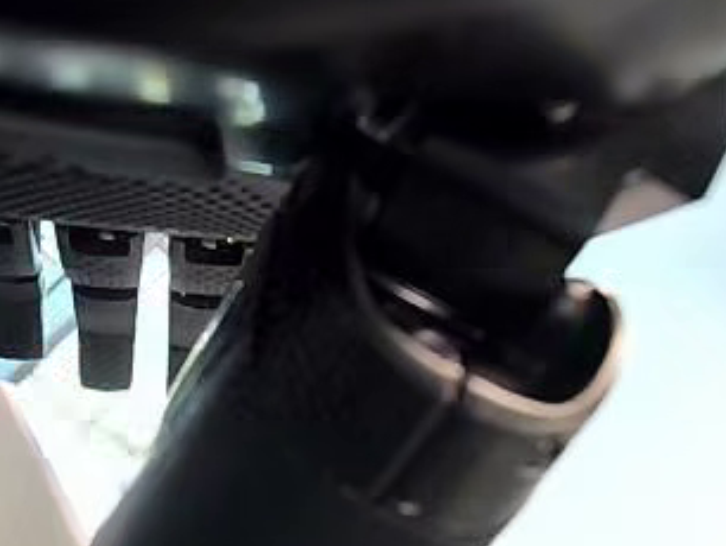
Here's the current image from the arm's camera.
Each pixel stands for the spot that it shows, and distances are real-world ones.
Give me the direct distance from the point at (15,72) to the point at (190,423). about 3.0 cm
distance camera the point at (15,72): about 4.8 cm
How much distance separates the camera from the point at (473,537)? about 6.0 cm
